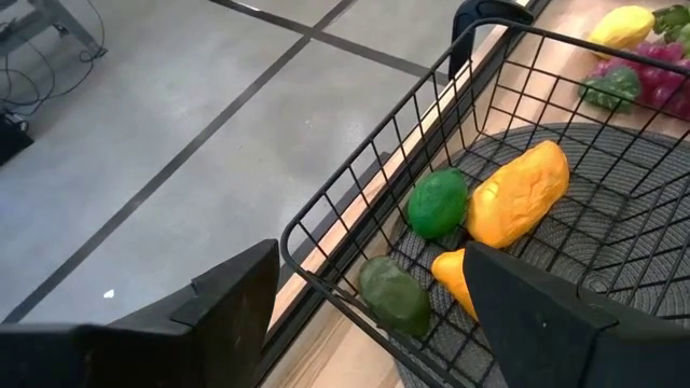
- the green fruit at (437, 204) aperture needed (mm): 56
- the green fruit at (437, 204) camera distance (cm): 32
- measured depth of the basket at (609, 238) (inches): 12
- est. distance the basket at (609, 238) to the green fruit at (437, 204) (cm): 16
